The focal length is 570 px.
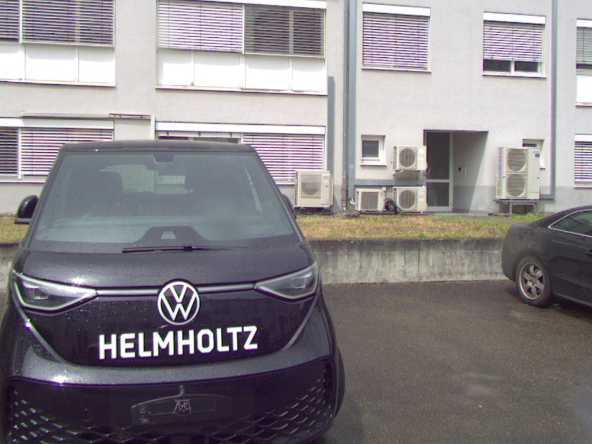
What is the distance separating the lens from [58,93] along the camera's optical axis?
40.8ft

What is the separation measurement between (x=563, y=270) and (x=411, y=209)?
7355 millimetres

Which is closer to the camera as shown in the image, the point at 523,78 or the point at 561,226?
the point at 561,226

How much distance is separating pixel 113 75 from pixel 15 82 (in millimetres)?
2204

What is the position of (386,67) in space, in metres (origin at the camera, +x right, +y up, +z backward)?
(2.30, 3.82, -14.76)

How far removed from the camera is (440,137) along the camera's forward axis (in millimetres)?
18077

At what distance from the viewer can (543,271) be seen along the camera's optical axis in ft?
25.3

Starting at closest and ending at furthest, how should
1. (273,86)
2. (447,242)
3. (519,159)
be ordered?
(447,242), (273,86), (519,159)

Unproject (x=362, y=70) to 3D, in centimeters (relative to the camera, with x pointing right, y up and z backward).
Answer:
(166, 373, -1457)

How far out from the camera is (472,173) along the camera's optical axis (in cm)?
1657

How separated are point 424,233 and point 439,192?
920 centimetres

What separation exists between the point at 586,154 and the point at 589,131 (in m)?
0.62

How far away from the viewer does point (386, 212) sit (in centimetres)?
1428

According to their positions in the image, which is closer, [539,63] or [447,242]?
[447,242]

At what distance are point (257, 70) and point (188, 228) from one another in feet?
37.1

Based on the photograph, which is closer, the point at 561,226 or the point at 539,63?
the point at 561,226

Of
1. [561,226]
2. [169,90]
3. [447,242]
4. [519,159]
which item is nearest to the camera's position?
[561,226]

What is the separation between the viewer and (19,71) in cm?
1233

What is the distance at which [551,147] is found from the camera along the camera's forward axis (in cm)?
1628

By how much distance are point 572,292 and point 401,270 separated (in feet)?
8.30

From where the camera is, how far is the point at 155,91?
515 inches

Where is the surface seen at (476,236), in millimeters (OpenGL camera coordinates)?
(2854, -198, -9524)

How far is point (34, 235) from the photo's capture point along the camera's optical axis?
10.3 ft
